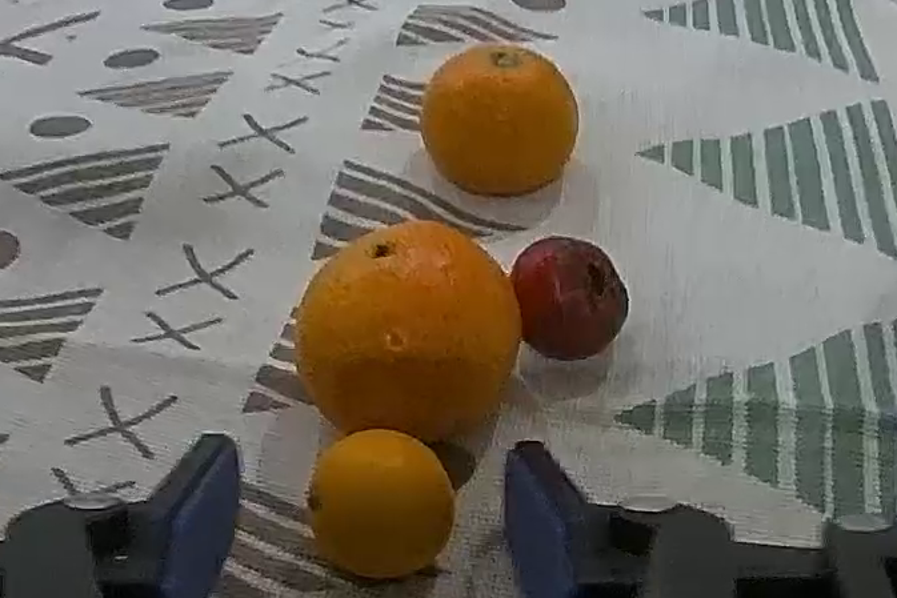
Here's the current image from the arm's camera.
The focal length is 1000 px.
How wide does the small orange located at (500, 108) measure? No need to be exact.
Answer: A grasp on the small orange located at (500, 108) requires a jaw opening of about 0.04 m.
Of the red fruit located at (575, 300) and the small orange located at (500, 108), which sits deeper in the scene?
Answer: Depth comparison of the red fruit located at (575, 300) and the small orange located at (500, 108): the farther is the small orange.
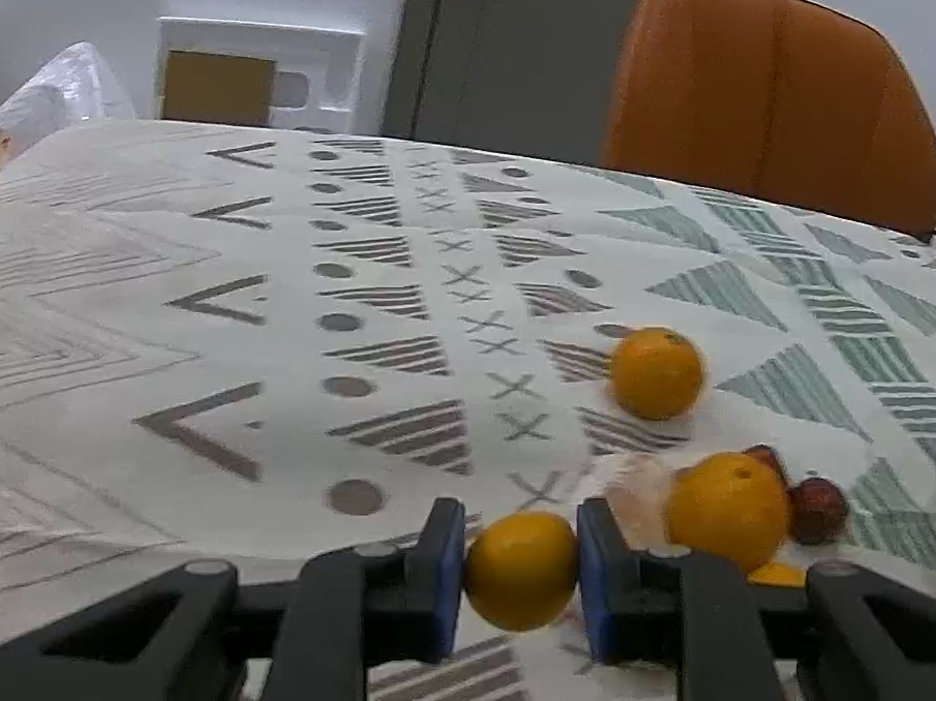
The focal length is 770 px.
How wide does the orange located at (655, 369) measure? No need to be exact.
Answer: A grasp on the orange located at (655, 369) requires a jaw opening of about 0.04 m.
